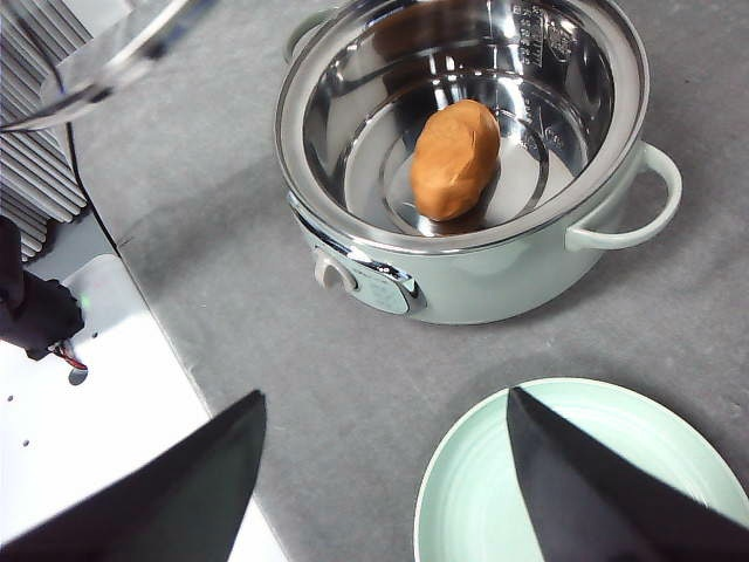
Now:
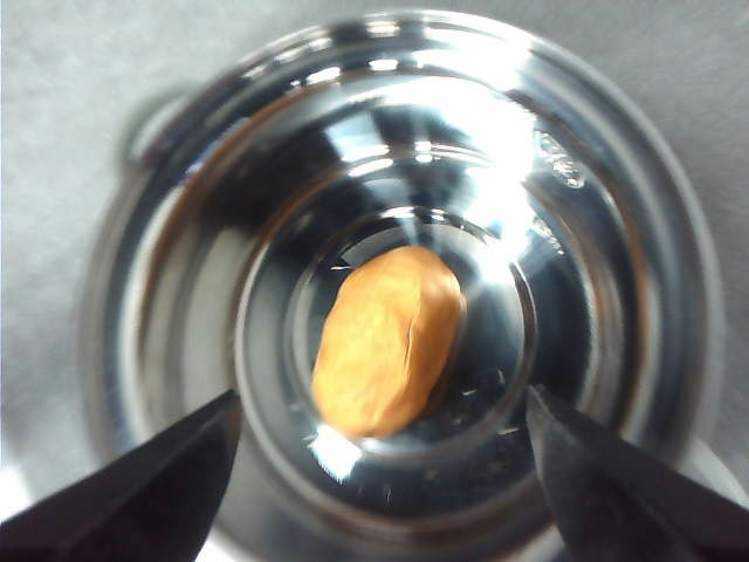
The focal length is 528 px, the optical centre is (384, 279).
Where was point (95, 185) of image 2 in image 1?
[225, 124]
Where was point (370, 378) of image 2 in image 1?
[450, 156]
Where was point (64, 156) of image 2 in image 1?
[202, 107]
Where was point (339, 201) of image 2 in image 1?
[416, 102]
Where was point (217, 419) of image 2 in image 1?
on the gripper
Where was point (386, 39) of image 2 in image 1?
out of view
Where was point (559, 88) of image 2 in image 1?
out of view
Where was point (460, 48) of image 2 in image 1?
out of view
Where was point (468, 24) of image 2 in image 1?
out of view
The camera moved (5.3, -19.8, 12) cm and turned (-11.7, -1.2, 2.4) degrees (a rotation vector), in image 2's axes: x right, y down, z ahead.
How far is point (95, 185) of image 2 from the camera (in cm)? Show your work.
Same point in image 1: (225, 124)
Lens distortion: small
Without the rotation = (225, 124) rotated by (11.7, 1.2, -2.4) degrees = (215, 7)
Disparity in y = 7 - 185 = -178 px
Pixels from centre = 7 - 279 = -272 px
Depth = (focal length · move down - pixels from centre · move ahead) / disparity = (528 · (-19.8) - (-272) · 12) / (-178) = (-10454.4 - (-3264)) / (-178) = -7190.4 / (-178) = 40.4 cm
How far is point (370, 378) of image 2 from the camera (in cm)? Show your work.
Same point in image 1: (450, 156)
Lens distortion: small
Without the rotation = (450, 156) rotated by (11.7, 1.2, -2.4) degrees = (459, 31)
Disparity in y = 31 - 378 = -347 px
Pixels from centre = 31 - 279 = -248 px
Depth = (focal length · move down - pixels from centre · move ahead) / disparity = (528 · (-19.8) - (-248) · 12) / (-347) = (-10454.4 - (-2976)) / (-347) = -7478.4 / (-347) = 21.6 cm
